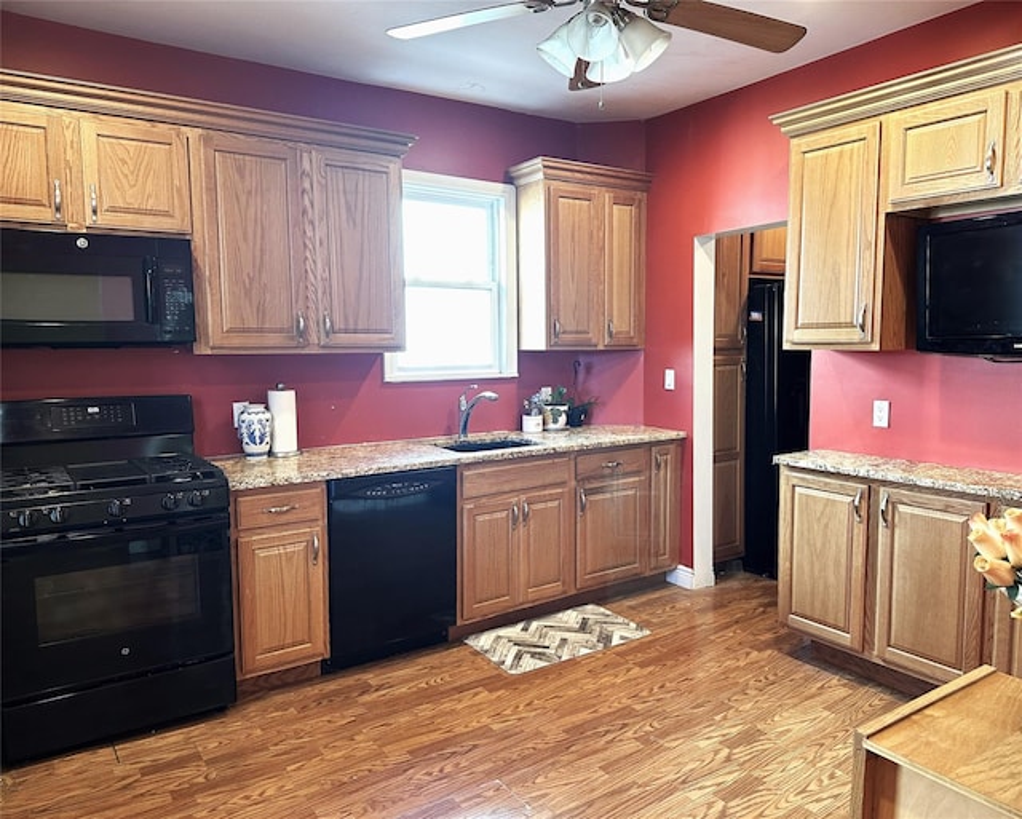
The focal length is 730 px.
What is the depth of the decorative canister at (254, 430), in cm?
332.6
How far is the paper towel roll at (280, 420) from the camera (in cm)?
340.6
